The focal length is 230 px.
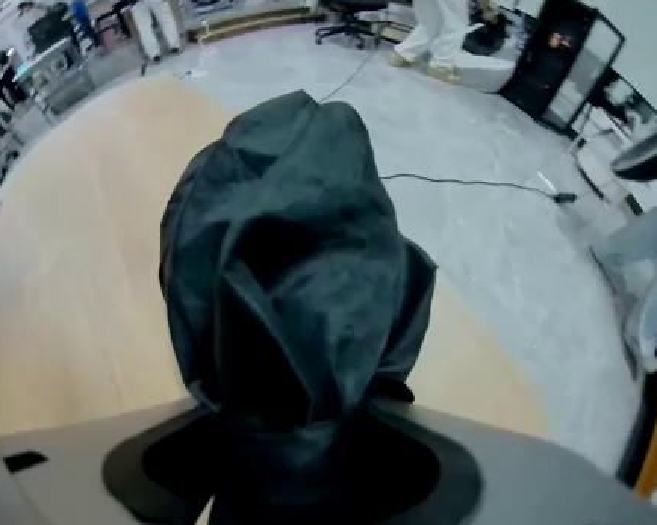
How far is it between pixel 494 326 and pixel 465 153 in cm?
80.7

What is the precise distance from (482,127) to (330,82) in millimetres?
921

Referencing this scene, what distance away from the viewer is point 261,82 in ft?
4.074

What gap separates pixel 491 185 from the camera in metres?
0.902

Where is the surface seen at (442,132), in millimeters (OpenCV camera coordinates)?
(585, -658, 1057)

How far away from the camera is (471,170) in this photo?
3.060ft

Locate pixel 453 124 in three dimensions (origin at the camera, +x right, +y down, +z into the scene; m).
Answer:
(0.686, -0.748, 1.112)

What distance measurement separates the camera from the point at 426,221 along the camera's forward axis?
766mm

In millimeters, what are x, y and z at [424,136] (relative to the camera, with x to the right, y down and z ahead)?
(464, -597, 1015)

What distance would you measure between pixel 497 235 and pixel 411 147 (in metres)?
0.507

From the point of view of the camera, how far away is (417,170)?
34.98 inches

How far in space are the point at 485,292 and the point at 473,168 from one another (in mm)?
604

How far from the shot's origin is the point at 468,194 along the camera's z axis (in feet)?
2.805

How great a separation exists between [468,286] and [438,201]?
332mm

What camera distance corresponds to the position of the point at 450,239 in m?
0.738

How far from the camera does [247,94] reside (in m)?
1.158

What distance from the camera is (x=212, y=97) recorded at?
3.781 feet
